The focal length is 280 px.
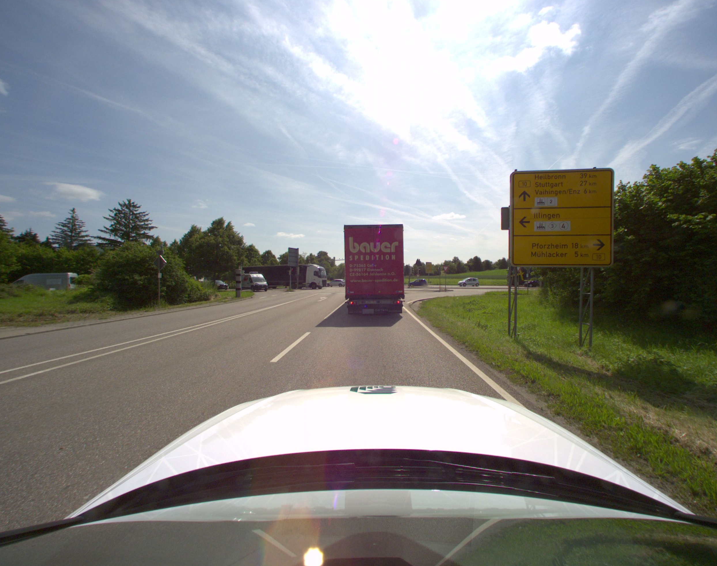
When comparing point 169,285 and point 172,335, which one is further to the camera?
point 169,285

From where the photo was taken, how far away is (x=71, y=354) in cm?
628

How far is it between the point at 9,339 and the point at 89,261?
40007 millimetres

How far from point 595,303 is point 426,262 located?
52232 mm

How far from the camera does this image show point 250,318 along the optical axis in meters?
11.6

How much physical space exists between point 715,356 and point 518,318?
6.58 metres

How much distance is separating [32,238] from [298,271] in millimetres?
48598

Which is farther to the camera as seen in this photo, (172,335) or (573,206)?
(172,335)

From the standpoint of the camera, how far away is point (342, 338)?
7.47 metres

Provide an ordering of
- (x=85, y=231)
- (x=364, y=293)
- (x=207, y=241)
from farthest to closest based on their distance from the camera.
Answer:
1. (x=85, y=231)
2. (x=207, y=241)
3. (x=364, y=293)

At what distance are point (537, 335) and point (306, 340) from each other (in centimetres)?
672

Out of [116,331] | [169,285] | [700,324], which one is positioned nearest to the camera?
[700,324]

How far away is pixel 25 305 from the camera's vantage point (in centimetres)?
1771

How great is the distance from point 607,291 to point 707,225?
2836 millimetres

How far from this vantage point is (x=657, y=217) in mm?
7663

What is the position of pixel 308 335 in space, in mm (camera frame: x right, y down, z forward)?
(-1414, 1479, 8051)

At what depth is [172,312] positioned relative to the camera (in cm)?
1427

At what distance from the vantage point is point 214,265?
1448 inches

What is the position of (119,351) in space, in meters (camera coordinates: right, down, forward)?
(-5.33, 1.51, 6.47)

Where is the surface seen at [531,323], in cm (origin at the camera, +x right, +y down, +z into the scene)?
(634, 147, 999)

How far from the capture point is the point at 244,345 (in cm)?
669

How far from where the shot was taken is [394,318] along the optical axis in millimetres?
11122

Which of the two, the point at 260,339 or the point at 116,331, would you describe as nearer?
the point at 260,339
